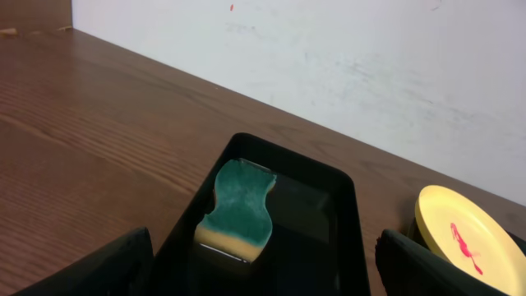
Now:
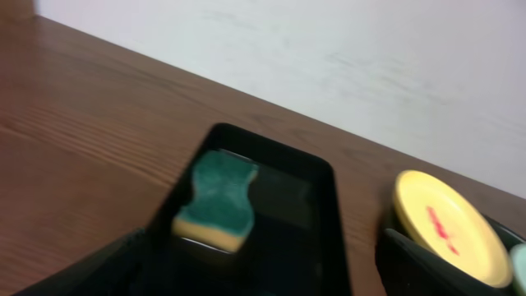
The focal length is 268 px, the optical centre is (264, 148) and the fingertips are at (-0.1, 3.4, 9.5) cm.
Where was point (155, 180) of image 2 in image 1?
[178, 187]
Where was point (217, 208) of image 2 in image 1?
[237, 217]
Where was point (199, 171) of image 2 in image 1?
[220, 180]
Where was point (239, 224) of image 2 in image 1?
[258, 234]
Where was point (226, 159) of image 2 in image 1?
[246, 169]
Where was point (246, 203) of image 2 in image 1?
[266, 213]
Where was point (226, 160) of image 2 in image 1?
[246, 170]
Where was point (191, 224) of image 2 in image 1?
[211, 232]
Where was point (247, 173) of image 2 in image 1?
[267, 183]
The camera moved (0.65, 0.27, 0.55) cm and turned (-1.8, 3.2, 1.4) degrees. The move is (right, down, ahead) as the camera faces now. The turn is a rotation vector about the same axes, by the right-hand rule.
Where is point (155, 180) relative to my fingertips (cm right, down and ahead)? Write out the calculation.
Same point in image 1: (178, 187)
Lens distortion: small
Without the rotation = (178, 187) rotated by (1.8, -3.2, -1.4) degrees = (162, 181)
Shift in x = 162 - 155 = 7 px, too small to triangulate
Depth by eye ≈ 31.4 cm
Right of the camera = (x - centre x) · depth / focal length = (155 - 264) · 31.4 / 268 = -12.8 cm
Down from the camera = (y - centre y) · depth / focal length = (180 - 148) · 31.4 / 268 = 3.7 cm
From the fingertips = (right, down, depth) - fingertips = (-12.8, 3.7, 31.4) - (-0.1, 3.4, 9.5) = (-12.7, 0.3, 21.9) cm
Would closing now pinch that exact spot? no
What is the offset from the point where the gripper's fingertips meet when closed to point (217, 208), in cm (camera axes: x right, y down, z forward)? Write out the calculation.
Same point in image 1: (237, 217)
Lens distortion: small
Without the rotation = (237, 217) rotated by (1.8, -3.2, -1.4) degrees = (224, 209)
Shift in x = 224 - 217 = 7 px, too small to triangulate
Depth by eye ≈ 27.1 cm
Right of the camera = (x - centre x) · depth / focal length = (217 - 264) · 27.1 / 268 = -4.8 cm
Down from the camera = (y - centre y) · depth / focal length = (208 - 148) · 27.1 / 268 = 6.1 cm
From the fingertips = (right, down, depth) - fingertips = (-4.8, 6.1, 27.1) - (-0.1, 3.4, 9.5) = (-4.7, 2.7, 17.6) cm
Would closing now pinch that exact spot? no
